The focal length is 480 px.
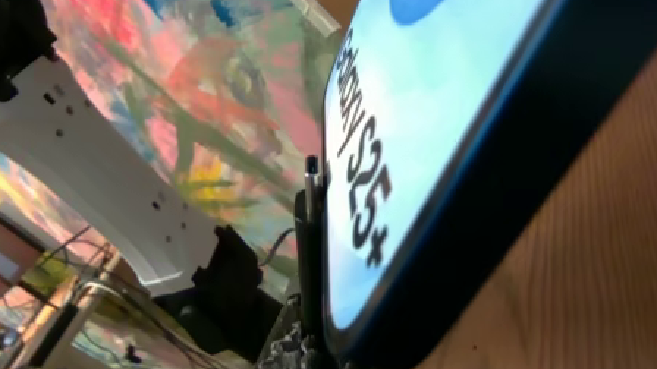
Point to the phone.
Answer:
(477,98)

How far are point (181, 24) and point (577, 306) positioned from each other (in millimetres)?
865

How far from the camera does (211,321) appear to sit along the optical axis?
1.305ft

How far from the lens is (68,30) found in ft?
3.35

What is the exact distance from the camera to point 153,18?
935 mm

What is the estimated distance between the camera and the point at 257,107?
1.03m

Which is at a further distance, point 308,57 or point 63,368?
point 63,368

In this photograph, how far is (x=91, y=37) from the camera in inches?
40.02

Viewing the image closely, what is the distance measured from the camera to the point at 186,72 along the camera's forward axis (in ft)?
3.32

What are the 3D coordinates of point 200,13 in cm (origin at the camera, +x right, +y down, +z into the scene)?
(-24.8, -33.1, 89.9)

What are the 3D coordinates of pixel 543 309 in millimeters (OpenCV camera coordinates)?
(143, 83, 325)

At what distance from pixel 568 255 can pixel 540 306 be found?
1.62 inches

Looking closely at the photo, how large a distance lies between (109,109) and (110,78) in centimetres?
10.6

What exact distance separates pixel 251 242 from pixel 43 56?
1148mm

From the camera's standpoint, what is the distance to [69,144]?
12.26 inches

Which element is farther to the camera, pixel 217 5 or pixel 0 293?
pixel 0 293

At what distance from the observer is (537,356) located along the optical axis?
0.31m

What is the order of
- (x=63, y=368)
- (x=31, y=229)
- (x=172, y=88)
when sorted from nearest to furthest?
(x=172, y=88), (x=63, y=368), (x=31, y=229)
